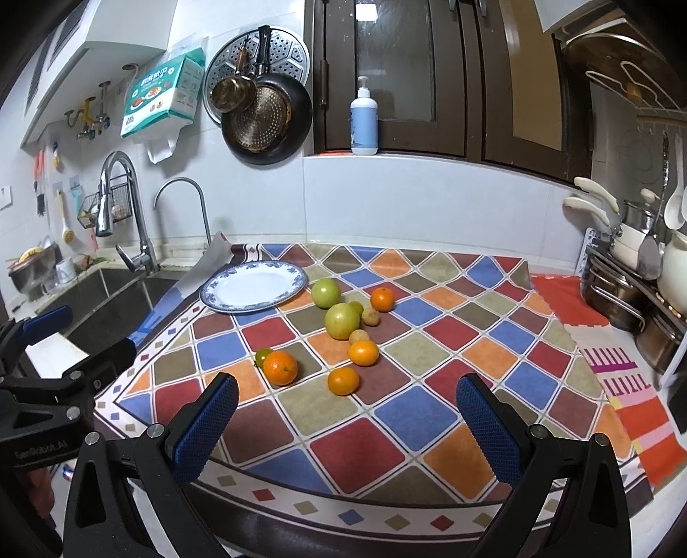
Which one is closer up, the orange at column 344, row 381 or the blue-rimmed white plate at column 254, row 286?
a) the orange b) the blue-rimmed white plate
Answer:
a
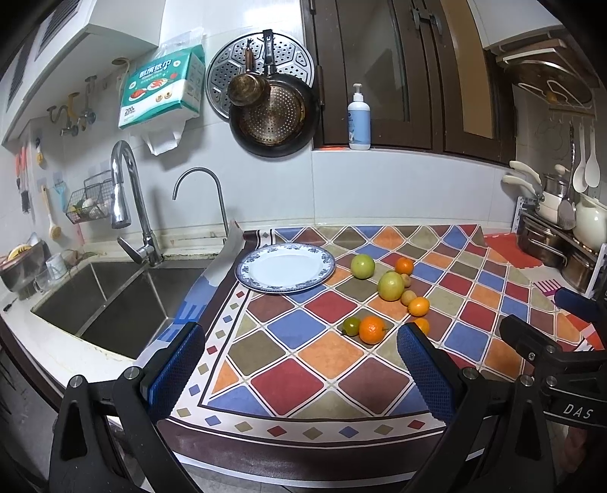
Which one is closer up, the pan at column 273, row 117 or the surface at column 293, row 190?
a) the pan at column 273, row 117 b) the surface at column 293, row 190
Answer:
a
